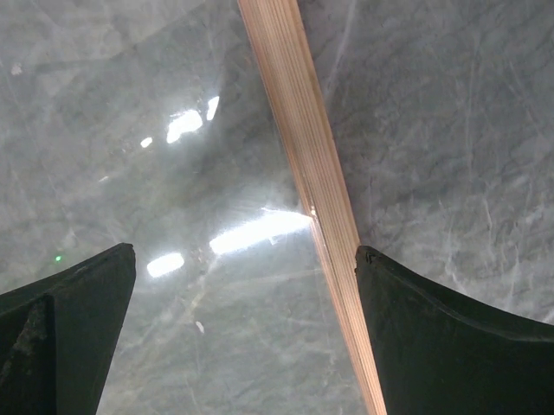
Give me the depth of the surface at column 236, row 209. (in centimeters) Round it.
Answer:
~17 cm
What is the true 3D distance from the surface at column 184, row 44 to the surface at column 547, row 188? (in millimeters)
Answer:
~158 mm
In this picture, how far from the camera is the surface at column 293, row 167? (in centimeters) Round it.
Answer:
~16 cm
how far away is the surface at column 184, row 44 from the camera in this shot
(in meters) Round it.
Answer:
~0.14 m
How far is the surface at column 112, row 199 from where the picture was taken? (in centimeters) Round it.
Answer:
~18 cm
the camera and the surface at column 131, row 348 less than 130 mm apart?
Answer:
no
